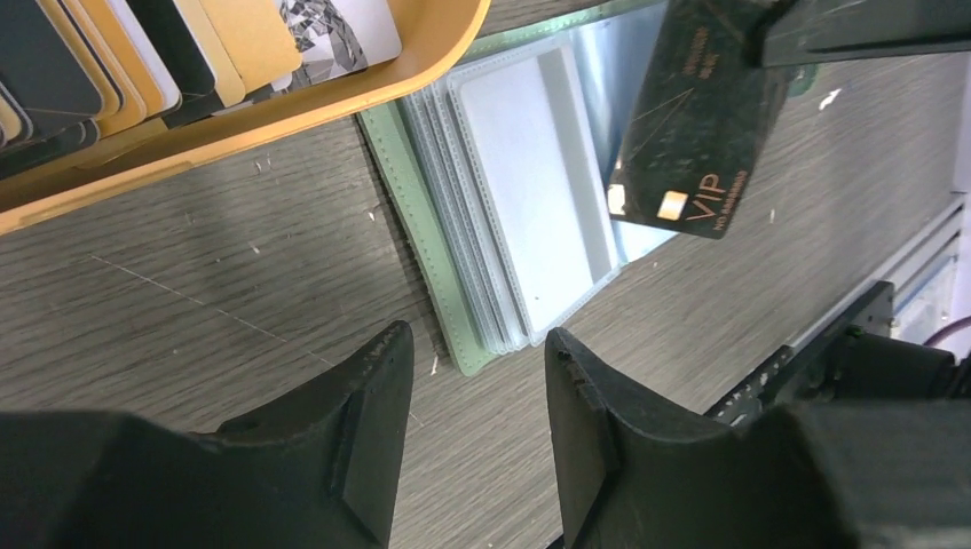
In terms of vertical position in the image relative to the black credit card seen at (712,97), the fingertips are further down.
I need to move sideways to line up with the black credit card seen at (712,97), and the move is 0.083 m to the right.
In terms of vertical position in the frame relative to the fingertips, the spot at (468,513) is further down.
